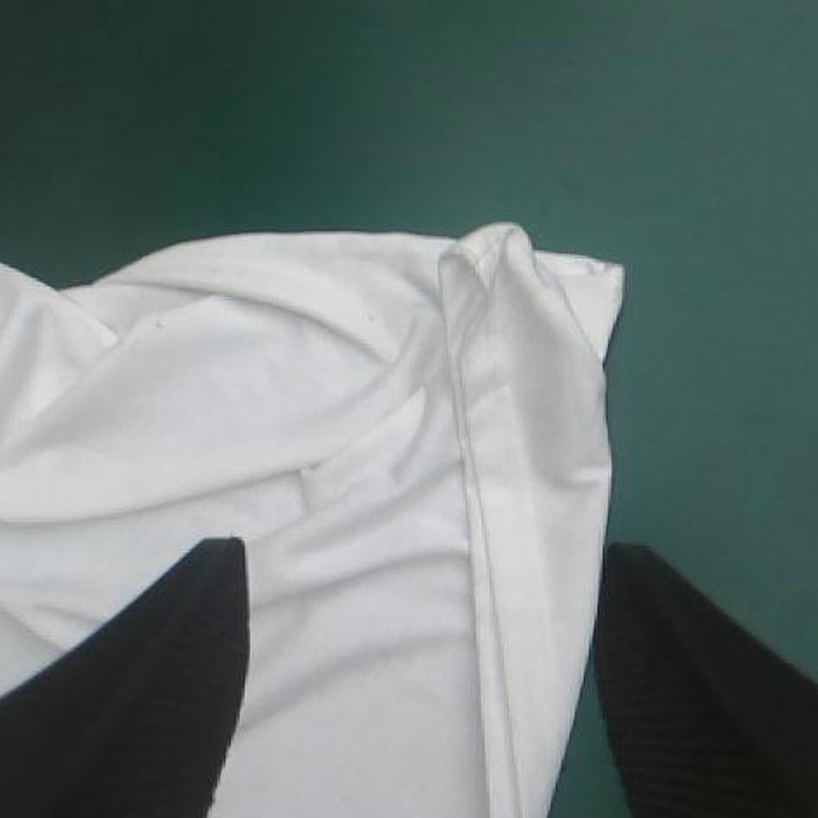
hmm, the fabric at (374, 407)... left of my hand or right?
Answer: left
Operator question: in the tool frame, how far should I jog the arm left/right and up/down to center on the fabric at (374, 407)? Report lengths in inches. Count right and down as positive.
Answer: [-0.8, 3.0]
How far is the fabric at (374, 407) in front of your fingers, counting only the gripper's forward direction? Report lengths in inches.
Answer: 10.0
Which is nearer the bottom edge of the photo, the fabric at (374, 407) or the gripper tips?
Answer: the gripper tips
